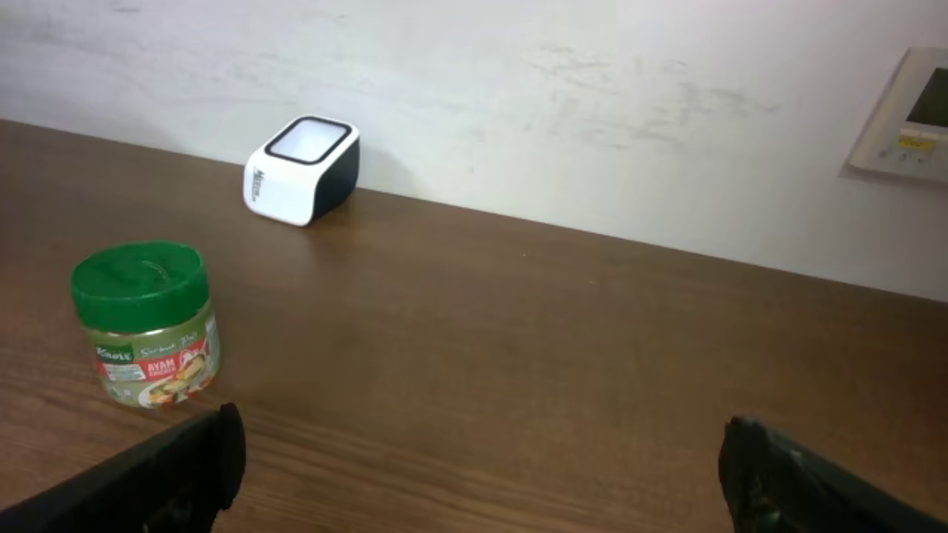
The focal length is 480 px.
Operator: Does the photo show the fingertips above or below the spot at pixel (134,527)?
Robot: above
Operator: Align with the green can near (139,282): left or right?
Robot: left
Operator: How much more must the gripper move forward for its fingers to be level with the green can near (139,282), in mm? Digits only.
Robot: 165
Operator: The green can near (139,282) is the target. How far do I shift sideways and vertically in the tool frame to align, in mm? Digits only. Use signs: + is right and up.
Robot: [-186, -48]
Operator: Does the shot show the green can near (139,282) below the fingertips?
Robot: no
